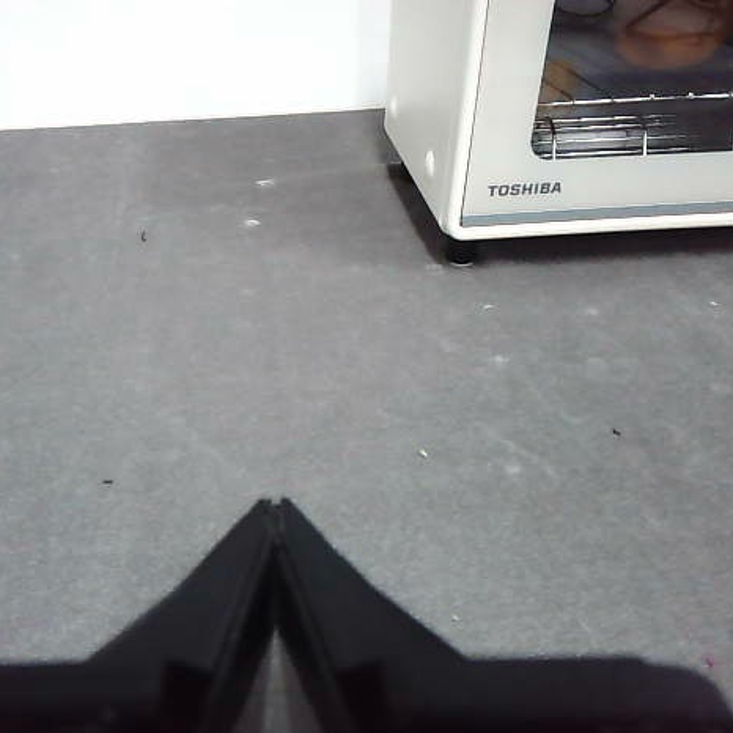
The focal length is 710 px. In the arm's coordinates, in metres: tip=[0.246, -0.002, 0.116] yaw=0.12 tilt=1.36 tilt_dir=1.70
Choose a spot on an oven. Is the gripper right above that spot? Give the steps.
Oven: at (513, 142)
Spot straight below the gripper: below the image
Offset right in the image ≈ 0.125 m
Offset up in the image ≈ 0.300 m
Image right, in the arm's axes = (cos(yaw), sin(yaw)) = (cos(0.12), sin(0.12)) = (0.993, 0.120)
Image up, in the arm's axes = (-sin(yaw), cos(yaw)) = (-0.120, 0.993)
Move = offset right × image right + offset up × image up = 0.125 × (0.993, 0.120) + 0.300 × (-0.120, 0.993) = (0.088, 0.313) m
Goal = tip + move = (0.246, -0.002) + (0.088, 0.313) = (0.334, 0.311) m
Distance to move = √(0.088² + 0.313²) = 0.325 m
Lined up (within 0.02 m)? 0.325 ≥ 0.02, so no
